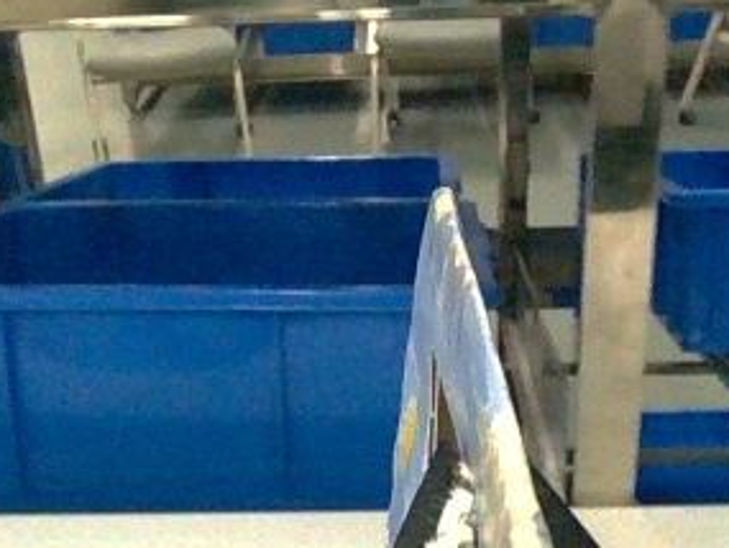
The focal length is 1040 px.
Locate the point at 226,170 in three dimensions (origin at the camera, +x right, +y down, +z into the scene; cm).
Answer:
(-18.0, -13.6, 134.7)

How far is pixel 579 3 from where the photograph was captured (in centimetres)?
51.3

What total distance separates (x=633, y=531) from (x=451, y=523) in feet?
1.87

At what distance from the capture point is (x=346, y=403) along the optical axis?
70.2 cm

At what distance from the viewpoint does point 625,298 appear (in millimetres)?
584

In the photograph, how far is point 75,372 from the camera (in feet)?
2.33

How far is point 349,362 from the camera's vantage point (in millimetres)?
693

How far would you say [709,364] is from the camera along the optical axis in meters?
1.12

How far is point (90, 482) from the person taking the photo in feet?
2.40

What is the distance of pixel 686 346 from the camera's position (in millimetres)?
1057

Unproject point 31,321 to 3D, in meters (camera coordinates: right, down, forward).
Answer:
(-0.224, 0.031, 0.701)

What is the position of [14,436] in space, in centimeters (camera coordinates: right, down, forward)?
(-24.5, 11.3, 72.7)

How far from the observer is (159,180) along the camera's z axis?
1346mm
